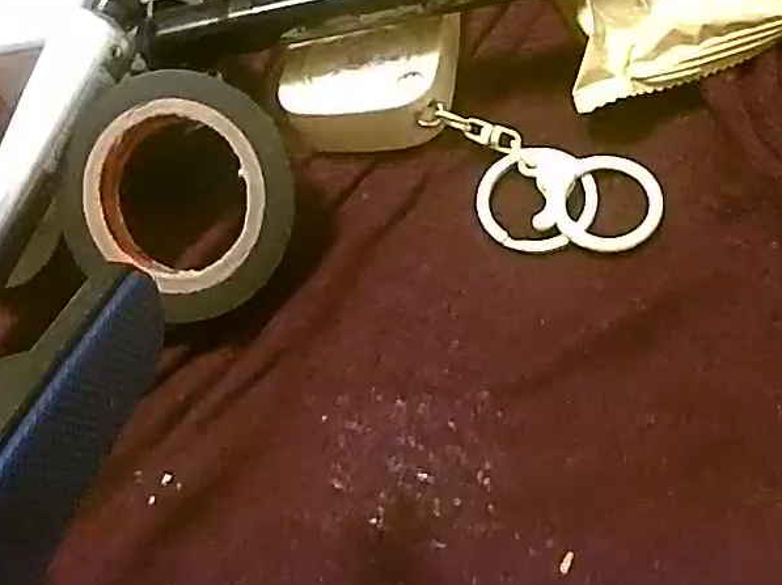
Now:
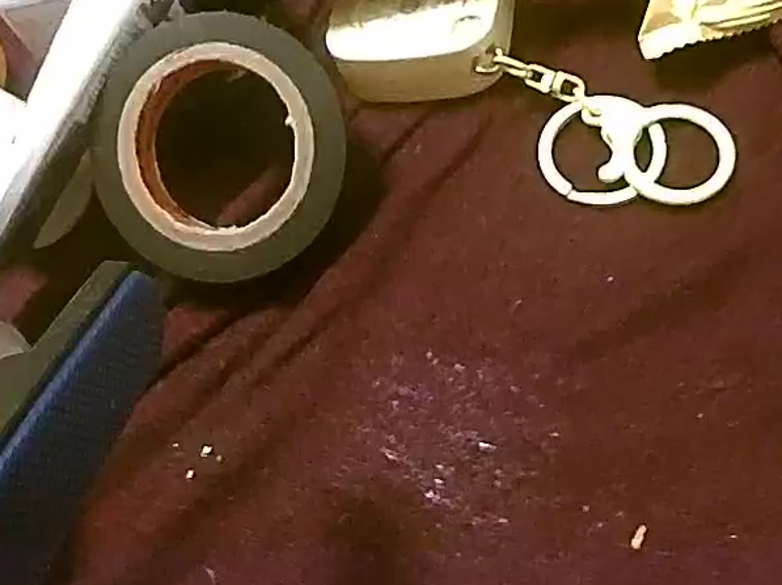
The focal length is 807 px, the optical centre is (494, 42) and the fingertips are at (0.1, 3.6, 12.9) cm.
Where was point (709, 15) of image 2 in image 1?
[640, 70]
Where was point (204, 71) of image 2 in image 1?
[163, 124]
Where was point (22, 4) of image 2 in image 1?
out of view
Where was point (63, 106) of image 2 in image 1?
[33, 154]
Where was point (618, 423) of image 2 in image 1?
[555, 457]
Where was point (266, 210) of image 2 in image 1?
[221, 255]
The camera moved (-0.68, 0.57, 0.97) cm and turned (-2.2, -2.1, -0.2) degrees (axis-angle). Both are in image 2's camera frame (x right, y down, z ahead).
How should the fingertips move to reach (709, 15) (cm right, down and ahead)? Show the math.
In image 1: (640, 70)
Lens distortion: too large to triangulate
Depth ≈ 18.1 cm
Right of the camera = (x - centre x) × depth / focal length = (709 - 494) × 18.1 / 807 = 4.8 cm
Down from the camera = (y - centre y) × depth / focal length = (15 - 42) × 18.1 / 807 = -0.6 cm
Offset = (right, down, depth) - fingertips = (4.8, -0.6, 18.1) - (0.1, 3.6, 12.9) = (4.7, -4.2, 5.2) cm
Between the fingers? no
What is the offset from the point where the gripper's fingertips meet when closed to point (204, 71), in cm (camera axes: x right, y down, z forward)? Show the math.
In image 1: (163, 124)
Lens distortion: too large to triangulate
Depth ≈ 17.2 cm
Right of the camera ≈ -6.5 cm
Down from the camera ≈ 0.6 cm
Offset = (right, down, depth) - fingertips = (-6.5, 0.6, 17.2) - (0.1, 3.6, 12.9) = (-6.6, -3.0, 4.3) cm
Between the fingers? no
